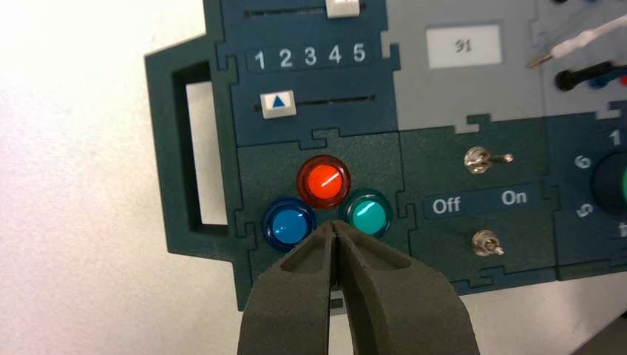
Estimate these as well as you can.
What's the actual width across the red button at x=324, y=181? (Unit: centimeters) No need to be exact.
From the image, the width of the red button at x=324, y=181 is estimated at 3 centimeters.
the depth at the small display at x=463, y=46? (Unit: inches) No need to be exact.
From the lens, the small display at x=463, y=46 is about 8 inches away.
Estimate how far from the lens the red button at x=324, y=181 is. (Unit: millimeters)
The distance from the camera to the red button at x=324, y=181 is 191 millimeters.
